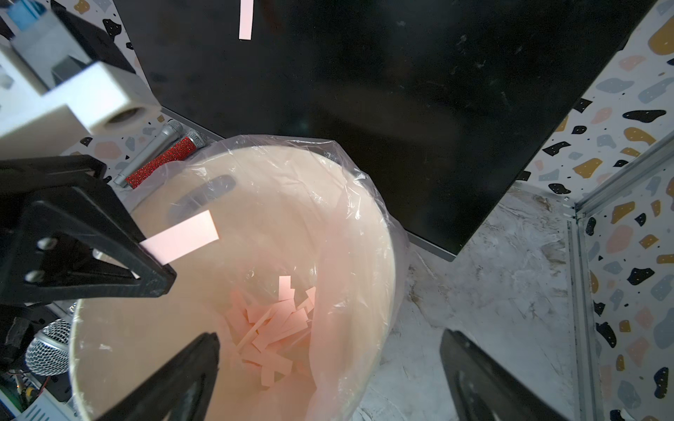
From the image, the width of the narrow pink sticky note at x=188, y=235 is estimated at 0.7 inches.
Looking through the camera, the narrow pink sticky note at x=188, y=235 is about 6.0 inches away.
